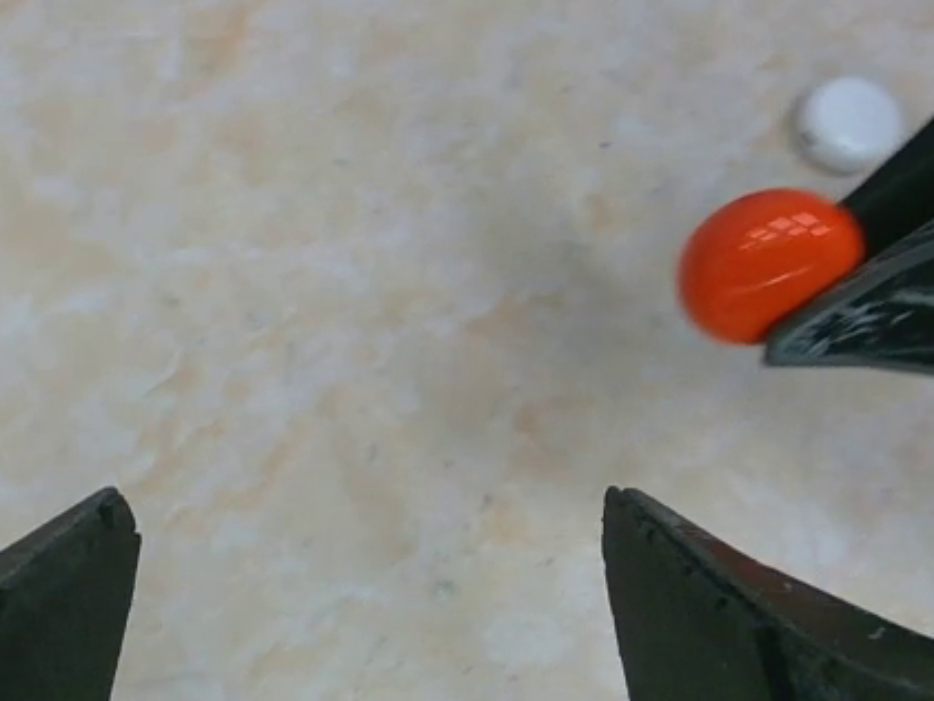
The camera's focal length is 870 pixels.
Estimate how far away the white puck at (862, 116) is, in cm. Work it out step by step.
Actual size ≈ 5.0 cm
Endpoints: (804, 146), (896, 100)
Apparent size = √((896 − 804)² + (146 − 100)²) = 103 px
Depth = focal length × actual size / apparent size = 870 × 5.0 / 103 = 42.2 cm
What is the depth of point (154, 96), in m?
0.419
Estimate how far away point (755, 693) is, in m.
0.091
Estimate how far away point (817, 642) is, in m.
0.086
